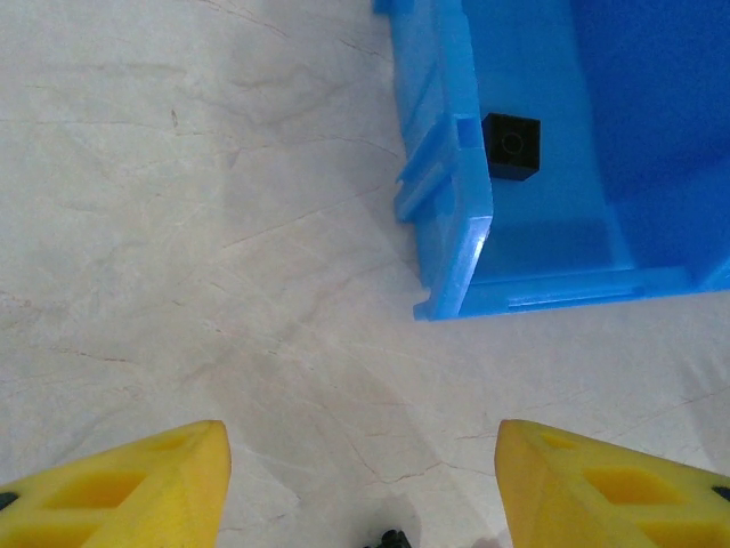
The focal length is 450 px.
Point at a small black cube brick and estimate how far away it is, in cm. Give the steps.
Pixel: (510, 136)
Endpoints: (511, 115), (511, 179)
Size in pixels = 179 − 115 = 64 px
Real size ≈ 3.7 cm
Depth = focal length × real size ÷ size in pixels = 450 × 3.7 ÷ 64 = 26.0 cm
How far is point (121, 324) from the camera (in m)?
0.243
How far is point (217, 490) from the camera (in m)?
0.086
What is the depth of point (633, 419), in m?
0.274
